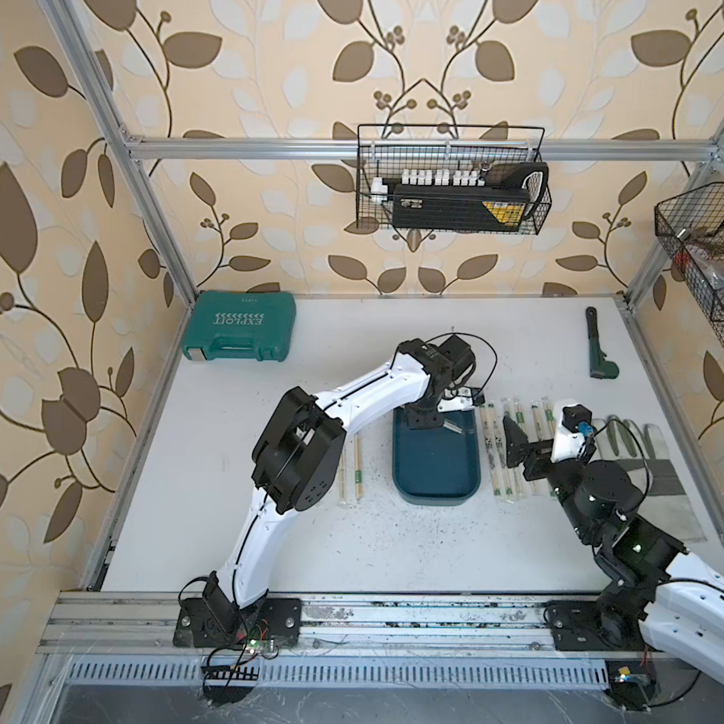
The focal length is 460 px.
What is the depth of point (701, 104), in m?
0.878
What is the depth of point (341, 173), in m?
0.983
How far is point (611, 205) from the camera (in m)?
1.045
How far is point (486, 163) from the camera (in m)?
0.940
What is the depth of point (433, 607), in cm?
77.9
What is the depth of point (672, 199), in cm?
84.8
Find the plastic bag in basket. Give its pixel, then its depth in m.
(720, 271), 0.746 m
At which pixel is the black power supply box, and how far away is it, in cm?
(416, 207), 85.0 cm
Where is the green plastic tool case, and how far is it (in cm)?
(257, 326), 111.0 cm
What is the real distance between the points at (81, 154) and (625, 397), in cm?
120.7
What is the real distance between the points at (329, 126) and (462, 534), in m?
0.822
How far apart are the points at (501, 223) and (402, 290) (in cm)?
41.7
